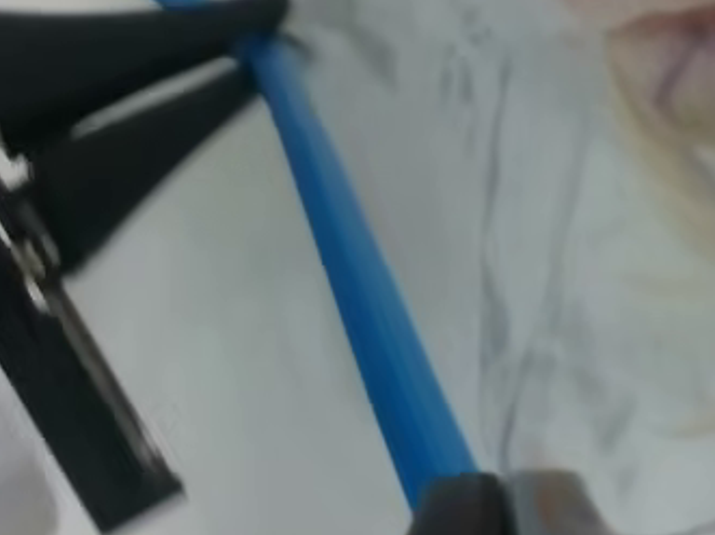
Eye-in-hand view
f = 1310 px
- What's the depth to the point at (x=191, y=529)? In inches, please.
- Approximately 14.4 in.
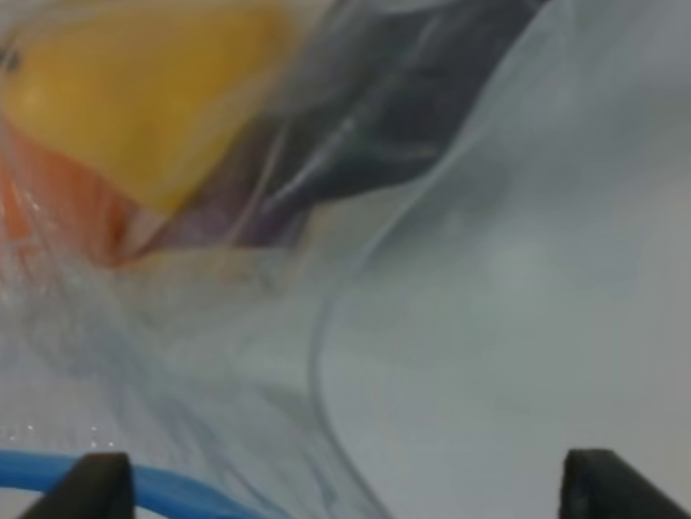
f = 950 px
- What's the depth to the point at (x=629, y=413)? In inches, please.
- Approximately 6.7 in.
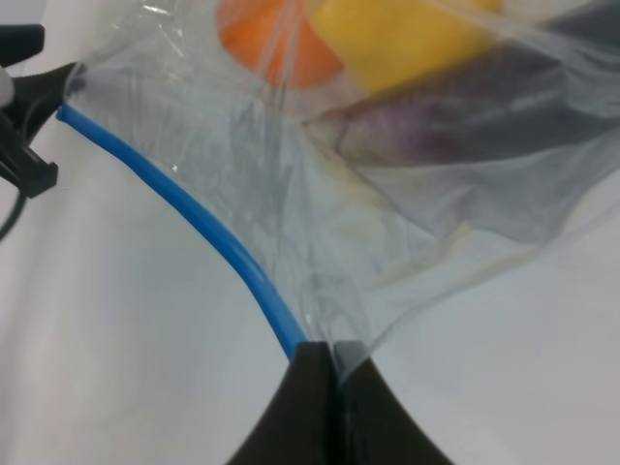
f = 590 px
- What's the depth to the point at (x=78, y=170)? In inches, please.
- Approximately 16.2 in.
